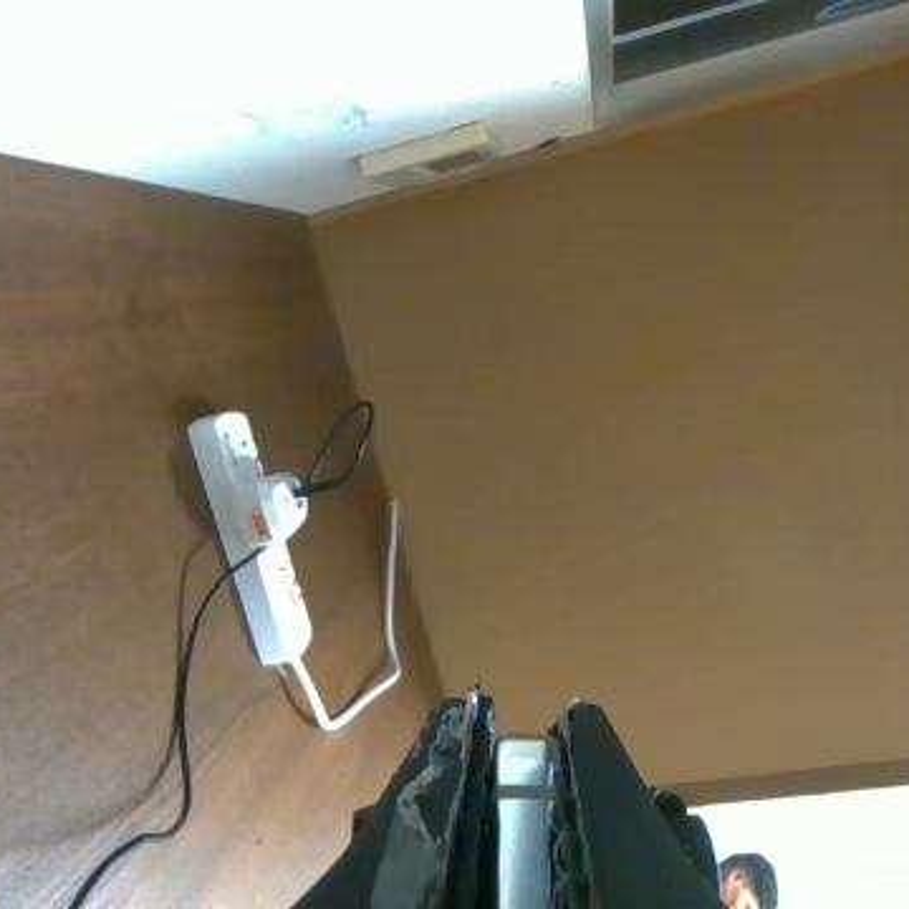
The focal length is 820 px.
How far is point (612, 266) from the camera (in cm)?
96.1
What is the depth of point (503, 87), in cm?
64.1
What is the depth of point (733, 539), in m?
1.002
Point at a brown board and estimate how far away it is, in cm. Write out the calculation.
Position in the image: (690, 329)
Edge pixels: (650, 122), (762, 794)
Apparent size = √((762 - 650)² + (794 - 122)²) = 681 px
Actual size ≈ 83.7 cm
Distance from the camera = focal length · actual size / apparent size = 820 · 83.7 / 681 = 100.8 cm
